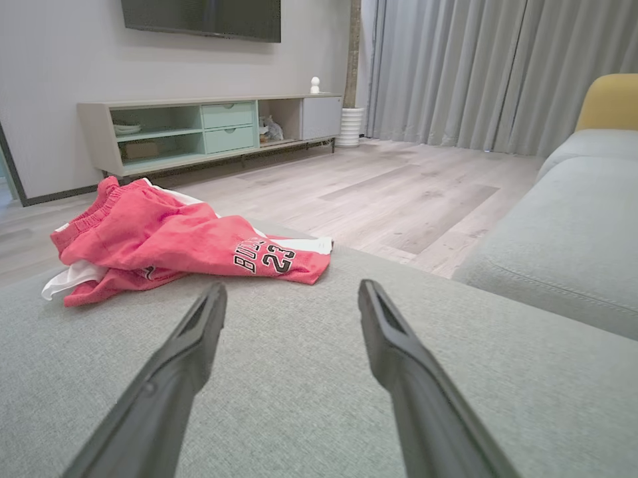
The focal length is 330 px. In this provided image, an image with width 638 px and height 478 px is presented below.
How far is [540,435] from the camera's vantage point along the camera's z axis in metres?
0.192

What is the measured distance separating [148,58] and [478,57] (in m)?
2.811

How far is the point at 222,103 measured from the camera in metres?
2.084

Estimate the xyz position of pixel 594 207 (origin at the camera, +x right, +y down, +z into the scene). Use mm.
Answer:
(526, -59, 666)

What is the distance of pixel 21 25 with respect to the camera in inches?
58.34

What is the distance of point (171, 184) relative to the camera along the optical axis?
2.093 metres

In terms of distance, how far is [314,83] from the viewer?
9.741 feet

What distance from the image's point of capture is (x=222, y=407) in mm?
204

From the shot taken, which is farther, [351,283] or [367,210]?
[367,210]

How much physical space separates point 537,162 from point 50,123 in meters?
3.446

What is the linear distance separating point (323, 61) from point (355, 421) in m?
3.483

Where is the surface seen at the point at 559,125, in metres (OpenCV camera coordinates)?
(2.032, -0.960, 2.985)

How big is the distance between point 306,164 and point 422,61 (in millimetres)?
1818

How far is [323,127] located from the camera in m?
2.903

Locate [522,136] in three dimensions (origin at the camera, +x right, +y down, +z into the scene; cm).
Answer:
(182.3, -91.7, 316.1)

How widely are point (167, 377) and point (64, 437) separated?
19.7cm

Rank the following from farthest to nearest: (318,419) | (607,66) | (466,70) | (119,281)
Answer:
(466,70)
(607,66)
(119,281)
(318,419)

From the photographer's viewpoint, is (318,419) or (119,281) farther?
(119,281)

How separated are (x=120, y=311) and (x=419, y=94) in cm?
383.6

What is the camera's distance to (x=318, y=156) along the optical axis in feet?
9.778

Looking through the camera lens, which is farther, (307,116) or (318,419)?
(307,116)

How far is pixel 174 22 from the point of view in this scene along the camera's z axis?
1983 millimetres

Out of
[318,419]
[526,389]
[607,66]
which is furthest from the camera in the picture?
[607,66]
